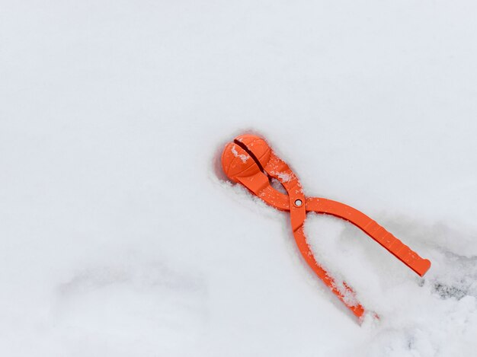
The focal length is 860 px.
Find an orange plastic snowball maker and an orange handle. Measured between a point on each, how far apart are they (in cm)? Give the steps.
Orange plastic snowball maker: pixel (257, 179), depth ≈ 132.5 cm
Orange handle: pixel (370, 231), depth ≈ 127.3 cm
Offset across the image ≈ 18.5 cm
Depth offset = 132.5 - 127.3 = 5.2 cm
Straight-line distance = sqrt(offset across the image^2 + depth offset^2) = sqrt(18.5^2 + 5.2^2) = 19.2 cm
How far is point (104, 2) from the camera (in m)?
1.372
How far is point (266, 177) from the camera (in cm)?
132.5
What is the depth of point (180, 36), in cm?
136.3
